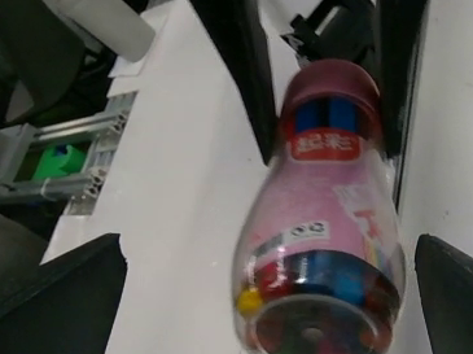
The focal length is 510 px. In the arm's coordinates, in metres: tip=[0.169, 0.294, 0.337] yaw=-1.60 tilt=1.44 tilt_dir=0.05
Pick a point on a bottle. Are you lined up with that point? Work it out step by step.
Bottle: pixel (319, 256)
Where the gripper would land if lowered vertically: (268, 245)
Offset right in the image ≈ 0.024 m
Offset up in the image ≈ -0.014 m
Image right, in the arm's axes = (cos(yaw), sin(yaw)) = (cos(-1.60), sin(-1.60)) = (-0.029, -1.000)
Image up, in the arm's axes = (-sin(yaw), cos(yaw)) = (1.000, -0.029)
Move = offset right · image right + offset up · image up = 0.024 · (-0.029, -1.000) + (-0.014) · (1.000, -0.029) = (-0.015, -0.024) m
New position = tip + move = (0.169, 0.294) + (-0.015, -0.024) = (0.154, 0.270) m
Length of the move = √((-0.015)² + (-0.024)²) = 0.028 m
Lined up (within 0.02 m)? 0.028 ≥ 0.02, so no
